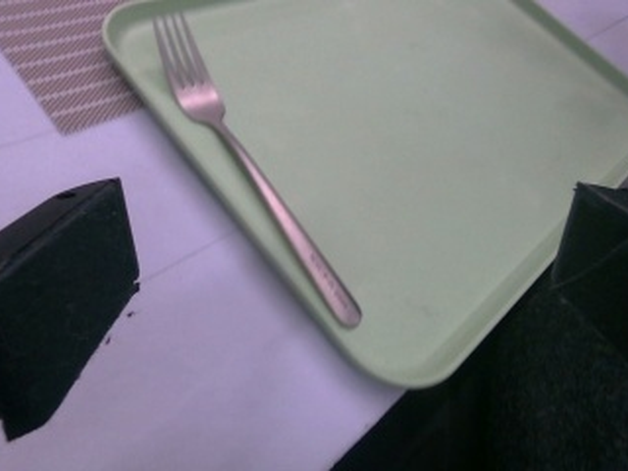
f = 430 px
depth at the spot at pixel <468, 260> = 23.1 cm.
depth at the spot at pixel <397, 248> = 22.1 cm.
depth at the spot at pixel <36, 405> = 6.2 cm.
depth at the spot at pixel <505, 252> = 24.1 cm.
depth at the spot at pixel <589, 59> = 38.2 cm.
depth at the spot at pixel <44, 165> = 19.5 cm.
